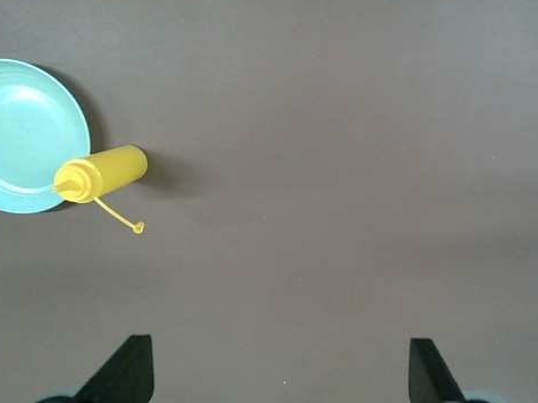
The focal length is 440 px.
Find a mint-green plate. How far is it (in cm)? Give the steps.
Position in the image: (17, 124)
Edge pixels: (18, 61), (18, 212)
Size in the image = 212 − 61 = 151 px
True size ≈ 19.7 cm
Distance from the camera = focal length × true size ÷ size in the image = 440 × 19.7 ÷ 151 = 57.4 cm
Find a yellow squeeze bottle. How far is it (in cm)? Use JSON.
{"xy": [95, 175], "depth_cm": 45.3}
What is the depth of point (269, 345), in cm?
65.0
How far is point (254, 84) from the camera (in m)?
0.570
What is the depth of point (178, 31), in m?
0.557
